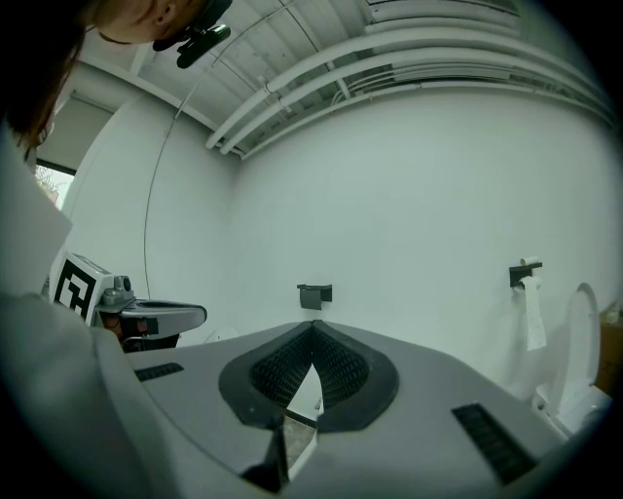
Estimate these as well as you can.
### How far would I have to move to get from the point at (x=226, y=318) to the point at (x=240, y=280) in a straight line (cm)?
47.2 cm

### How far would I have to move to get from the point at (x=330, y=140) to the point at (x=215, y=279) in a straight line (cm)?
163.5 cm

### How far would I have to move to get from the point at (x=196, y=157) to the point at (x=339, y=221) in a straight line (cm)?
165.0 cm

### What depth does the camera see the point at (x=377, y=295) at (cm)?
67.8 cm

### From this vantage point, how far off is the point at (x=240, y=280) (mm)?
1227 mm

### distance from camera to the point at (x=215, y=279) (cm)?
131.3 cm

